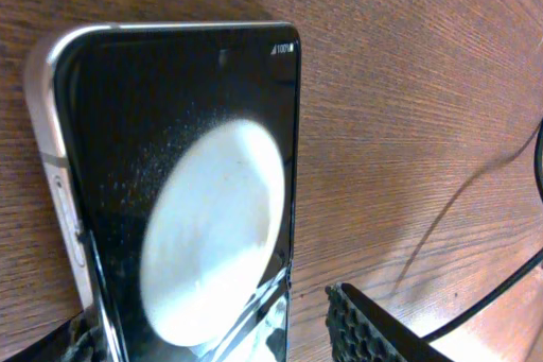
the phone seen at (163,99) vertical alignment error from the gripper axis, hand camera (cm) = 5.5 up
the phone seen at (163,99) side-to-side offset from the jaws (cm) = 1.6 to the left
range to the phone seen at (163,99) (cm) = 7.3
